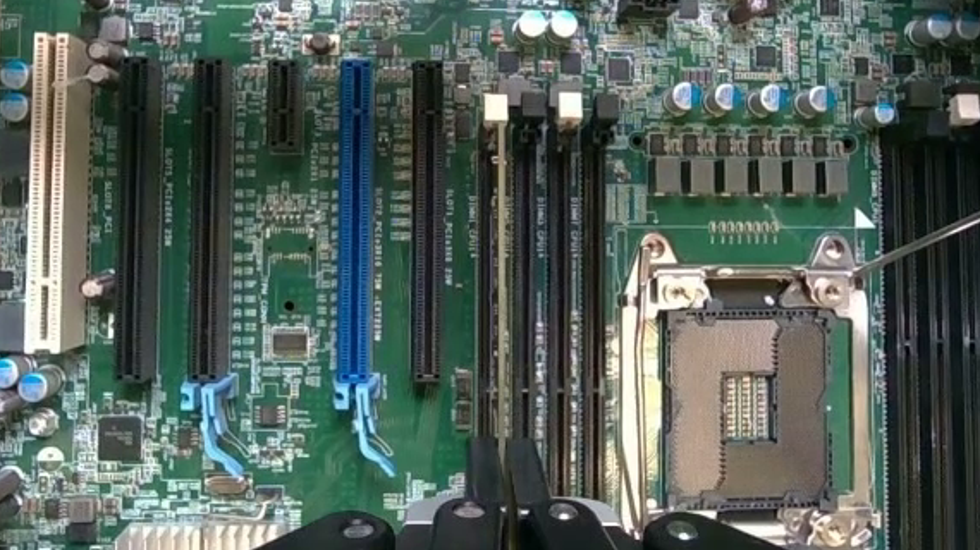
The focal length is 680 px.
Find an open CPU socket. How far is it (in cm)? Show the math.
Location: (753, 385)
Edges: (746, 267), (746, 521)
Size in the image = 521 - 267 = 254 px
Physical size ≈ 7.5 cm
Distance = focal length × physical size / size in the image = 680 × 7.5 / 254 = 20.1 cm
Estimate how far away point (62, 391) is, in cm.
19.1
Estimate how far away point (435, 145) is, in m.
0.20
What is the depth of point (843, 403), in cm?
20.4
